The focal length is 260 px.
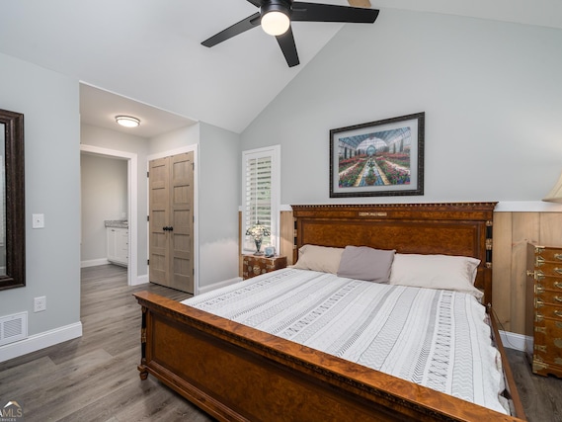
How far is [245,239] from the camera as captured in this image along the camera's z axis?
14.1ft

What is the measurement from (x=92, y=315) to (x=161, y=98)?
2.73 meters

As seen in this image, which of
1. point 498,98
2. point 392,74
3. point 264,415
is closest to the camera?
point 264,415

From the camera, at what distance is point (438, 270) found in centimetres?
236

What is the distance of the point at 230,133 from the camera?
4.26 metres

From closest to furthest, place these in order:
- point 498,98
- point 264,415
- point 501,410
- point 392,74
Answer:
point 501,410 < point 264,415 < point 498,98 < point 392,74

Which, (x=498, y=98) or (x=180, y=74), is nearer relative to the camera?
(x=498, y=98)

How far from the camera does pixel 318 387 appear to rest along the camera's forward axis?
109 cm

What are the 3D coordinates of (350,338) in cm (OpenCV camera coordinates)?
(36, 66, 138)

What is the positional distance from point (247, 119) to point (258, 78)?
0.72 metres

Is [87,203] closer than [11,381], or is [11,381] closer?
[11,381]

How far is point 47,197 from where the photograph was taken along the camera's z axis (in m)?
2.42

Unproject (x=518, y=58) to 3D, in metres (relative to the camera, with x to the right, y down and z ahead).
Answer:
(2.13, -1.37, 2.40)

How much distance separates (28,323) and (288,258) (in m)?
2.80

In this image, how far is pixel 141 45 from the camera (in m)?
2.58

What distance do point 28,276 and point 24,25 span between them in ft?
6.88

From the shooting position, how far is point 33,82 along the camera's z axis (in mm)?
2333

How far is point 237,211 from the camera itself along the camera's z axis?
439 centimetres

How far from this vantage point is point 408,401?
857 mm

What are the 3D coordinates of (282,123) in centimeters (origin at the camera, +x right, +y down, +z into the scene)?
(3, -130, 388)

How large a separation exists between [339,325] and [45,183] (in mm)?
2829

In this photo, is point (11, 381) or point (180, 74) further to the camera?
point (180, 74)

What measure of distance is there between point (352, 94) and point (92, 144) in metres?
3.75
